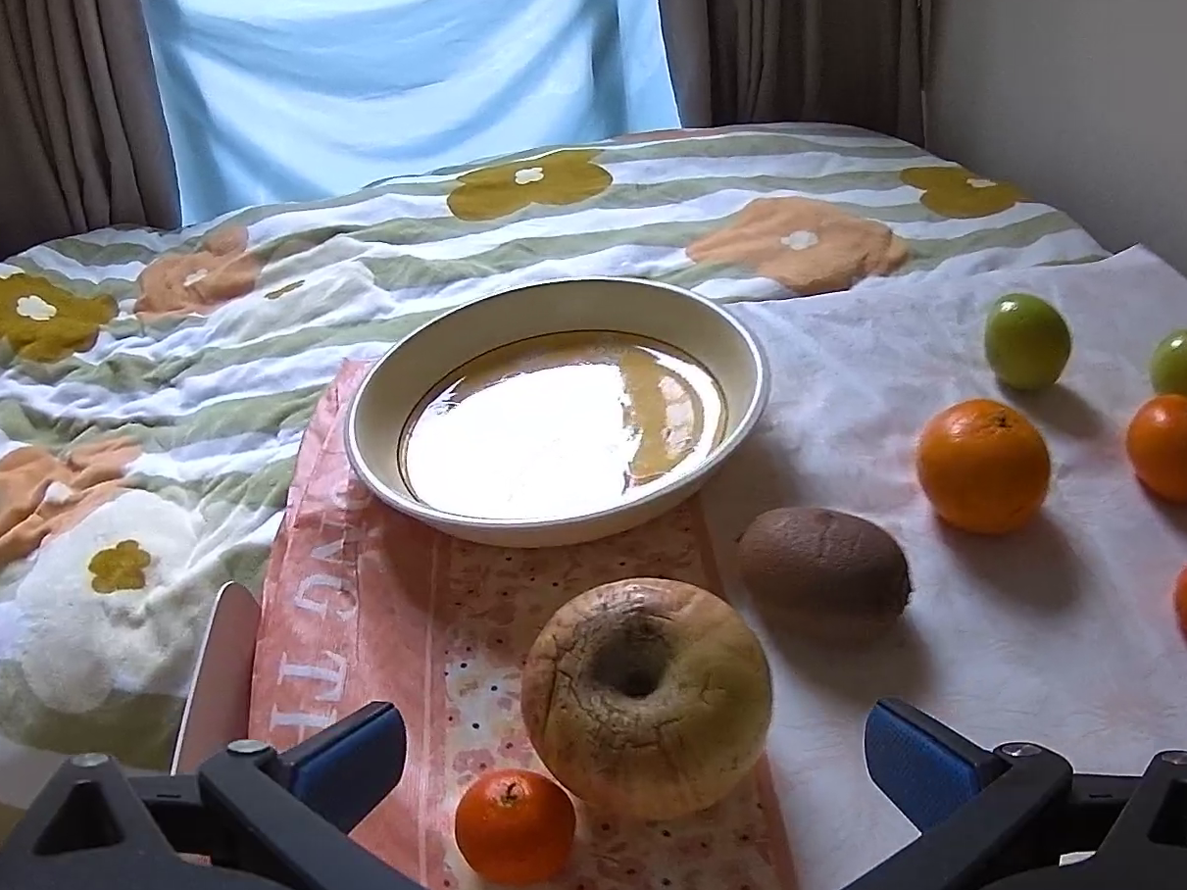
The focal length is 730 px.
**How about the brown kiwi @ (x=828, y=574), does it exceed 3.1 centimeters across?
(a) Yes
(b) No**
(a) Yes

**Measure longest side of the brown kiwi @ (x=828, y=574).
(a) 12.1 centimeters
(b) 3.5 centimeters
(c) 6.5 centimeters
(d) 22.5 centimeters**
(c) 6.5 centimeters

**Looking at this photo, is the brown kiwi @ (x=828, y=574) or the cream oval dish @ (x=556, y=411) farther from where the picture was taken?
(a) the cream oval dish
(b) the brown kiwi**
(a) the cream oval dish

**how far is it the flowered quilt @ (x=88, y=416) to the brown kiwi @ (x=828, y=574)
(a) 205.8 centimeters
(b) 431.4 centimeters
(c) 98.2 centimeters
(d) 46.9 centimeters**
(c) 98.2 centimeters

